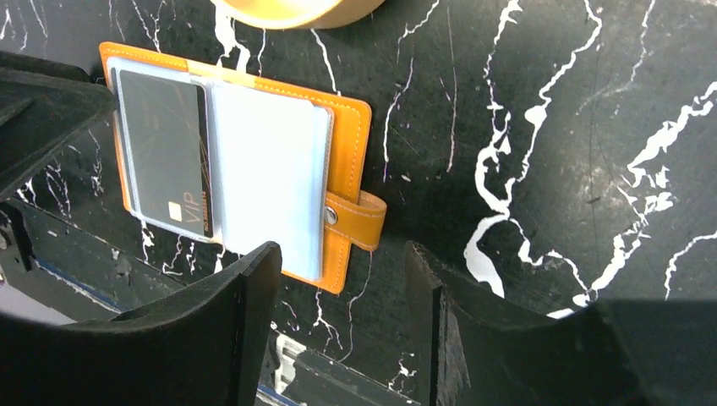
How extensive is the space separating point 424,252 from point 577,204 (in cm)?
6.6

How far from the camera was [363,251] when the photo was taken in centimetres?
19.0

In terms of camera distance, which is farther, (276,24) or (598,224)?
(598,224)

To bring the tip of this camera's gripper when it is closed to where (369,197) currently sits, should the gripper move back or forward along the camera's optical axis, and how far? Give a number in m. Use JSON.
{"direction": "forward", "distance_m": 0.025}

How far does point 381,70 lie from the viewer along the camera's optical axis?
0.493 feet

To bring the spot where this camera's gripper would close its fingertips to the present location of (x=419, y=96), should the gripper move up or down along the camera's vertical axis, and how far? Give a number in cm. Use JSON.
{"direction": "up", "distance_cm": 6.3}

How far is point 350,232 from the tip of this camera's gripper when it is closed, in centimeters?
3.1

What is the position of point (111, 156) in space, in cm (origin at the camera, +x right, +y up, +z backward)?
(-16.3, 3.3, -23.9)

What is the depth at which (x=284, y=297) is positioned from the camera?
22.7cm

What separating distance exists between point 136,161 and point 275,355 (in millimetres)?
156

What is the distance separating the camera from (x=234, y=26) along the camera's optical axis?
0.549ft

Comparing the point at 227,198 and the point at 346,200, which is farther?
the point at 227,198

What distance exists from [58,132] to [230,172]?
83 millimetres

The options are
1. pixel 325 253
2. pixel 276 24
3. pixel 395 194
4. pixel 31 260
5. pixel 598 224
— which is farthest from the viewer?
pixel 31 260

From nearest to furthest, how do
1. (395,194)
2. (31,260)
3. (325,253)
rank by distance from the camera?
(395,194), (325,253), (31,260)

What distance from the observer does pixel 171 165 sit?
0.682 ft

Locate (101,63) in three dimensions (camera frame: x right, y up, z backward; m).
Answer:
(-0.148, 0.083, -0.209)

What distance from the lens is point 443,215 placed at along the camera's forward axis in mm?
165

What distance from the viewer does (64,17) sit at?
8.10 inches

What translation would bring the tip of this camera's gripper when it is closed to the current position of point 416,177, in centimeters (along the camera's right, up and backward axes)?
(3.3, 3.1, -1.4)

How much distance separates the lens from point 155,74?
0.188 m

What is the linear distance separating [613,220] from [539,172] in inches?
1.29

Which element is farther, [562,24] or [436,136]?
[436,136]

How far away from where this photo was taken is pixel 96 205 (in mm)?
266

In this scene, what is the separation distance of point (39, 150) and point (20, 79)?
1.30 inches

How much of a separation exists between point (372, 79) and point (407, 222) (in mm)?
66

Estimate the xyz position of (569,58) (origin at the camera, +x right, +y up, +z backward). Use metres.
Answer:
(0.072, 0.051, -0.124)
